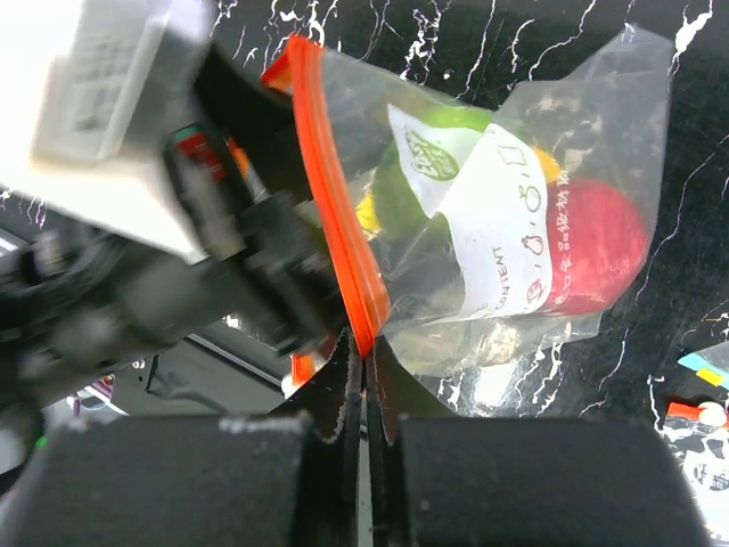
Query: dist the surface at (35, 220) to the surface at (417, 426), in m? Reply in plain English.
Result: They're about 0.672 m apart.
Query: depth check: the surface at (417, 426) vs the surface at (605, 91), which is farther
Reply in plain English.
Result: The surface at (605, 91) is deeper.
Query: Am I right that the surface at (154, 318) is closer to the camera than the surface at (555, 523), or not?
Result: Nope.
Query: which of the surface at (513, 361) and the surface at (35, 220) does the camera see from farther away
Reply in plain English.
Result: I'd go with the surface at (35, 220).
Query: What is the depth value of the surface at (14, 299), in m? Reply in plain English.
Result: I'd estimate 0.135 m.
